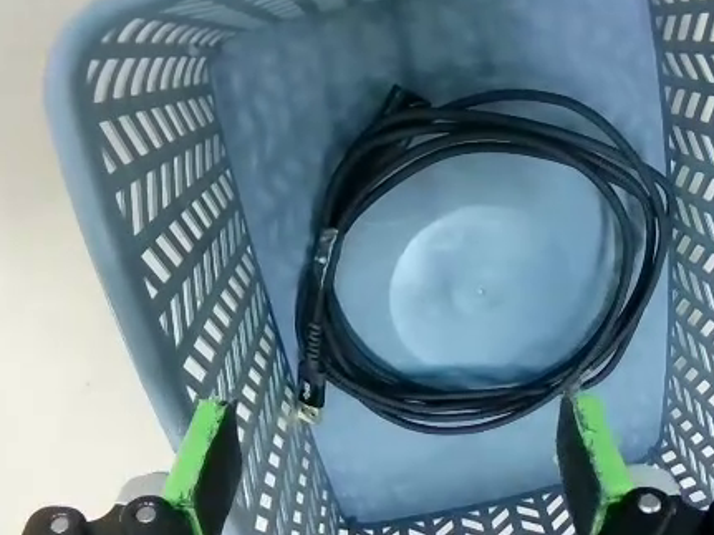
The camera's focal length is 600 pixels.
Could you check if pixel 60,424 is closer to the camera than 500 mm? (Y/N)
Y
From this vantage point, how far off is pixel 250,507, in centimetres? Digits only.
20.1
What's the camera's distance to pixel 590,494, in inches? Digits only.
4.0
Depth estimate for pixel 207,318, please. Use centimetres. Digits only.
20.0
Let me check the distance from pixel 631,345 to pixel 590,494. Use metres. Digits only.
0.221
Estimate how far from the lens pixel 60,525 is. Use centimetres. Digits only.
8.8
